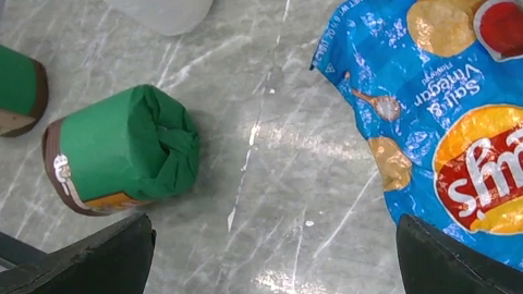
### What's the real length of the green-wrapped paper towel roll at (125, 151), longest dimension? Use millimetres. No need to be exact.
151 millimeters

### Quick check: the green-wrapped paper towel roll at (125, 151) wider than 300 millimeters?
nope

### Say which is nearer to the lens: the blue chip bag or the green-wrapped paper towel roll at (125, 151).
the blue chip bag

